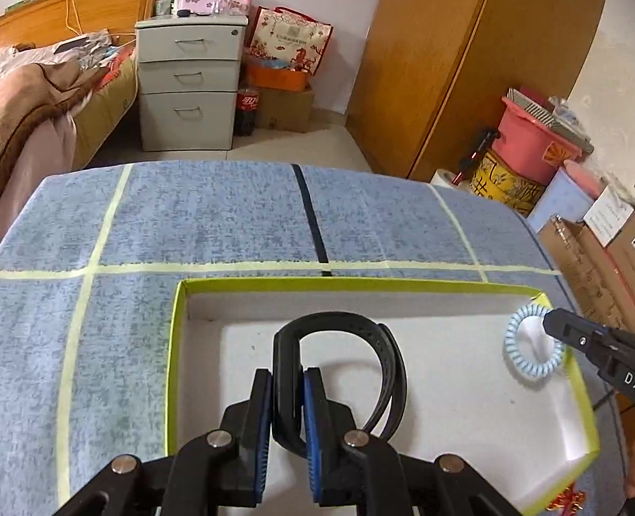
What depth does the camera see the spot at [191, 98] at?
Answer:
approximately 100.0 cm
How far into the scene is the spot at [299, 369], counting from the camera?
Answer:
approximately 11.1 cm
how far apart the spot at [371, 395] and the spot at [273, 271]
Answer:
approximately 9.5 cm
camera to the spot at [371, 395] distance pls
Answer:
approximately 15.3 cm
The spot at [146, 158] is it farther from camera than the spot at [52, 319]?
Answer:
yes
The spot at [352, 316] — depth?
Answer:
approximately 13.3 cm
Checking: how far is the spot at [273, 271] from my camera right now?
Answer:
approximately 19.5 cm
